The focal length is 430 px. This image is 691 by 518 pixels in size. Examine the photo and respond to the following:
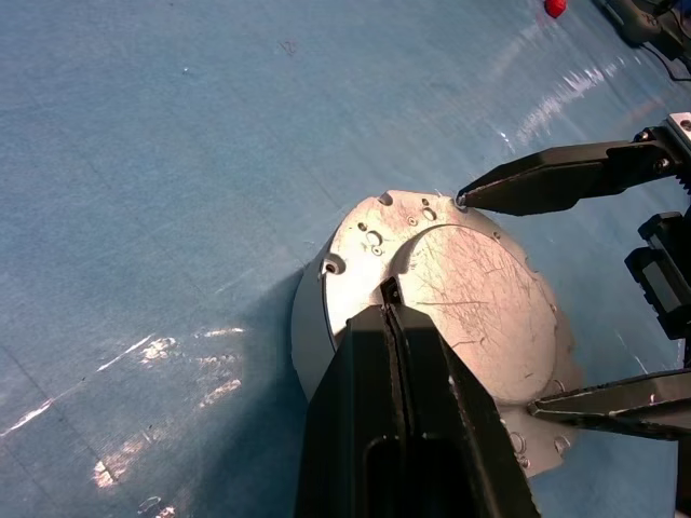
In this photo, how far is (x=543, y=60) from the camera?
1.300ft

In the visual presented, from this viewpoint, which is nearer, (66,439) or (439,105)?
(66,439)

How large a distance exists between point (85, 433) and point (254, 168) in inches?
3.99

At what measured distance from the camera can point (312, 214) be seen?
166mm

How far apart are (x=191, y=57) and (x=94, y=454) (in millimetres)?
148

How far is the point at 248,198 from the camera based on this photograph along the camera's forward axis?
0.503ft

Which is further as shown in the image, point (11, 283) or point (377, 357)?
point (11, 283)

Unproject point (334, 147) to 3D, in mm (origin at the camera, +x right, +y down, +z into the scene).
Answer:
(-6, -51, 189)

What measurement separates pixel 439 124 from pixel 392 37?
0.227 ft

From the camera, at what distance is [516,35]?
0.386m

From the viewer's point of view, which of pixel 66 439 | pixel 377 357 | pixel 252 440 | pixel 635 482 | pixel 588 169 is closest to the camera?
pixel 377 357

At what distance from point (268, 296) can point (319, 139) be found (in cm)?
8.1

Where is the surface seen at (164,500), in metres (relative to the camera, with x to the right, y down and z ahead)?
(-0.044, 0.058, 0.102)

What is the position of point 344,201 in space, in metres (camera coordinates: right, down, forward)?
(-0.001, -0.025, 0.178)

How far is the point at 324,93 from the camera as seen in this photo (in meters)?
0.203

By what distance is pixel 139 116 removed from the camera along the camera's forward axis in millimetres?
146

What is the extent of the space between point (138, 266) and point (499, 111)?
261mm

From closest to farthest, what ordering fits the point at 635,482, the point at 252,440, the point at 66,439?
the point at 66,439
the point at 252,440
the point at 635,482

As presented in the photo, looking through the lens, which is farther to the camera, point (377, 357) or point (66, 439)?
point (66, 439)

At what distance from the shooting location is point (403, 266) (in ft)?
0.377

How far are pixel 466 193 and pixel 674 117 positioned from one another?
0.303ft

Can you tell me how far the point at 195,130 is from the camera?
155mm

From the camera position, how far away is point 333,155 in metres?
0.186
